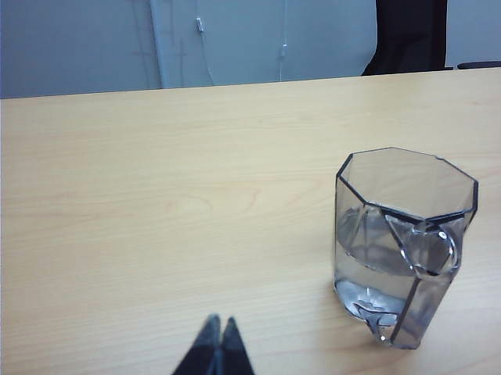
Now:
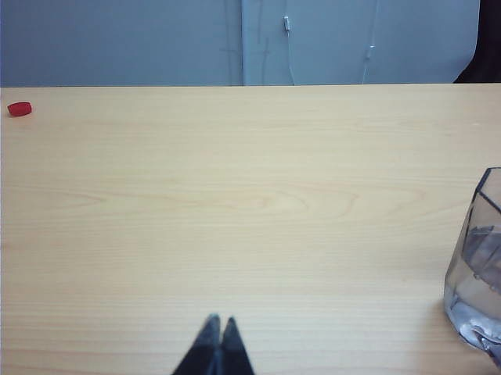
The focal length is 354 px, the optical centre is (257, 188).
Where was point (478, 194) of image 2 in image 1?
[339, 179]
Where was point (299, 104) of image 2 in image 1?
[207, 105]
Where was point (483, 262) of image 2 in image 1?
[350, 240]
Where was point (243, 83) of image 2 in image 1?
[161, 86]
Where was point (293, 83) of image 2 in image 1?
[213, 84]
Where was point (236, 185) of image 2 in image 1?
[139, 193]
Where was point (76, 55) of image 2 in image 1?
out of view
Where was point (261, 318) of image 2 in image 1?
[161, 325]
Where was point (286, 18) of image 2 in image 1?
[198, 19]
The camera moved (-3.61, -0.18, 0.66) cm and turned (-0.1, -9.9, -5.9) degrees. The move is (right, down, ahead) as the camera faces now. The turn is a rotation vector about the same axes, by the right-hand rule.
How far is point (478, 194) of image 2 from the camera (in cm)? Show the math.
Match in image 1: (339, 179)
Lens distortion: small
With the camera's turn undone = (339, 179) rotated by (0.1, 9.9, 5.9) degrees = (407, 190)
Disparity in x = 407 − 478 = -71 px
Pixels from centre = 407 − 257 = 150 px
Depth = (focal length × move right − pixels from centre × move ahead) / disparity = (354 × (-3.61) − 150 × 0.66) / (-71) = (-1277.94 − 99) / (-71) = -1376.94 / (-71) = 19.4 cm
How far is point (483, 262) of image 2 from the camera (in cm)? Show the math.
Match in image 1: (350, 240)
Lens distortion: small
With the camera's turn undone = (350, 240) rotated by (0.1, 9.9, 5.9) degrees = (413, 256)
Disparity in x = 413 − 483 = -70 px
Pixels from centre = 413 − 257 = 156 px
Depth = (focal length × move right − pixels from centre × move ahead) / disparity = (354 × (-3.61) − 156 × 0.66) / (-70) = (-1277.94 − 102.96) / (-70) = -1380.9 / (-70) = 19.7 cm
